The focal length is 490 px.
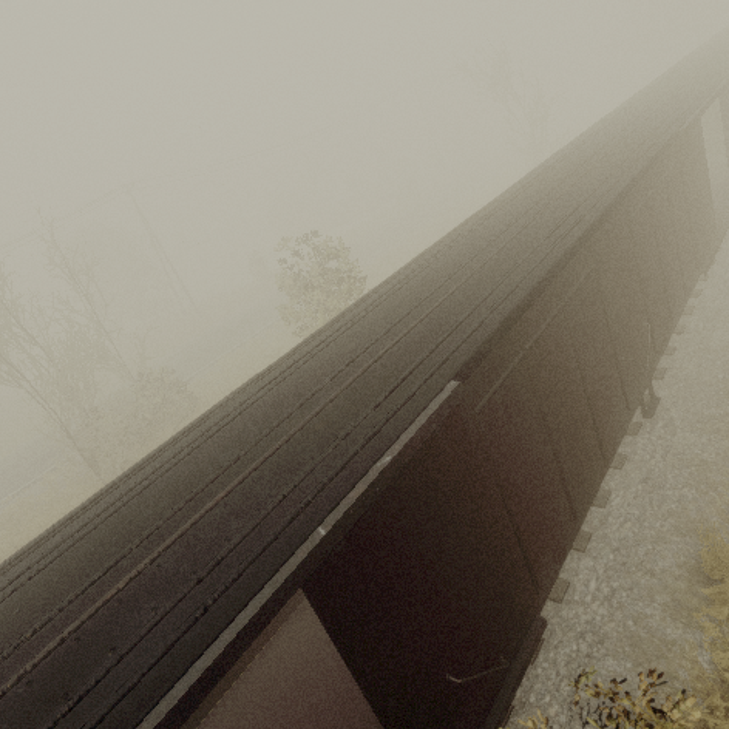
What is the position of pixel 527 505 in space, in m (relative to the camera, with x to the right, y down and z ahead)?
(2.03, 1.75, 6.40)

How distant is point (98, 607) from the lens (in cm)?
368

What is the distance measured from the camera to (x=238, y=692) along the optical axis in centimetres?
709

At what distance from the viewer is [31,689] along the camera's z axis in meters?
3.27

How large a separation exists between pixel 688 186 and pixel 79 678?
14.3 meters

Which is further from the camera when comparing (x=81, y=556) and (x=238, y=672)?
(x=238, y=672)

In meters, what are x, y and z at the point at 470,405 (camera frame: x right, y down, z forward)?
(1.13, 0.43, 5.42)

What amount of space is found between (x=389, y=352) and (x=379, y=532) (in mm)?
2165

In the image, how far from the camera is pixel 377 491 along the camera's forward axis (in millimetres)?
4207

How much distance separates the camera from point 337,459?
177 inches

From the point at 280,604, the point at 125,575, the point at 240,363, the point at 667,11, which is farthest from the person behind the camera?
the point at 667,11

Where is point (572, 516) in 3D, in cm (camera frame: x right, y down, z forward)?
(296, 216, 733)

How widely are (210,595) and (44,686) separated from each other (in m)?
1.16

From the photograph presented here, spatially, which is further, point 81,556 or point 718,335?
point 718,335

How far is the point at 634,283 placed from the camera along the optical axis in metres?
9.23

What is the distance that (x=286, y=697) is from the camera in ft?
22.2

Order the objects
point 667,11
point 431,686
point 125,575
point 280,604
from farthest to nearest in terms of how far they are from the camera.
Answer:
point 667,11 → point 431,686 → point 125,575 → point 280,604

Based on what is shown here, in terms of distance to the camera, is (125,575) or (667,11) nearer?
(125,575)
